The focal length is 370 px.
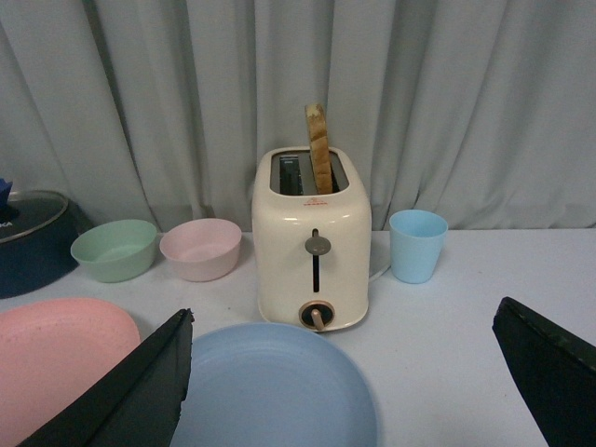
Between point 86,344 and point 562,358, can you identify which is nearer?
point 562,358

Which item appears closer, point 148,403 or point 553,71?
point 148,403

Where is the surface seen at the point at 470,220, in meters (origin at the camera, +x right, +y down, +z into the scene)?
(0.288, -0.013, 0.617)

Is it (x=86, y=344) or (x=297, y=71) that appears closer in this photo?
(x=86, y=344)

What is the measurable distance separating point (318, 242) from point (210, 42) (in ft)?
0.94

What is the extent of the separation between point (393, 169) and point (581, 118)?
0.27 m

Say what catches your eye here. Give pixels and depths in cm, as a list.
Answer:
- pink plate [57,363]: 40.2 cm
- blue plate [275,386]: 37.2 cm

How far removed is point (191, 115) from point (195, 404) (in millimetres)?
368

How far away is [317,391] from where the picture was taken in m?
0.36

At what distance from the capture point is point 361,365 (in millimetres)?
400

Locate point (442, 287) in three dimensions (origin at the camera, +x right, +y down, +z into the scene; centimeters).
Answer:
(19.8, 8.1, 50.6)

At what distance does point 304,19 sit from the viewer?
1.465ft

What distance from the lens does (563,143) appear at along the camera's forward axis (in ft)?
1.75

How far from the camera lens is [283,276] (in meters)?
0.39

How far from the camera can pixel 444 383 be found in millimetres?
379

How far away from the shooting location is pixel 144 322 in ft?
1.51

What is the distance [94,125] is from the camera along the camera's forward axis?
0.52m

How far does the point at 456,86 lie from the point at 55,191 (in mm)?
618
